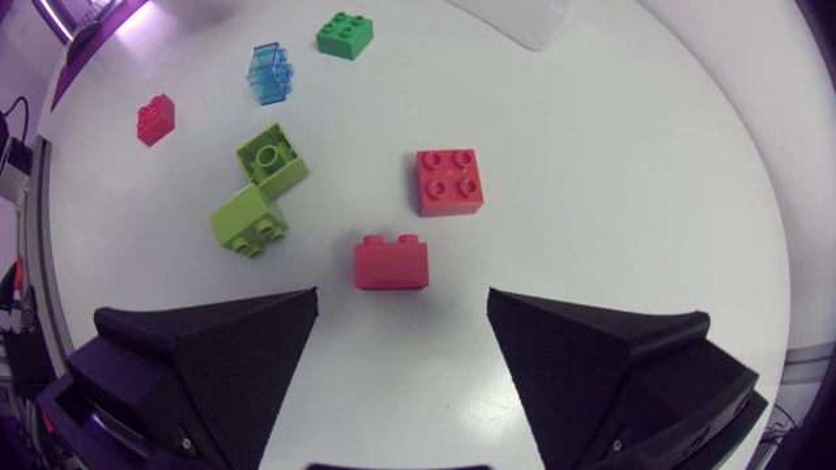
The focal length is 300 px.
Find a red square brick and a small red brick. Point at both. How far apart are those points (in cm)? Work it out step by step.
Red square brick: pixel (450, 182), depth ≈ 15.1 cm
Small red brick: pixel (391, 261), depth ≈ 12.7 cm
Offset across the image ≈ 4.7 cm
Depth offset = 15.1 − 12.7 = 2.4 cm
Straight-line distance = √(offset across the image² + depth offset²) = √(4.7² + 2.4²) = 5.3 cm
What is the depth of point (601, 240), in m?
0.164
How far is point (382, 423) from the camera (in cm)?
13.3
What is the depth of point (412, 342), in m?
0.146
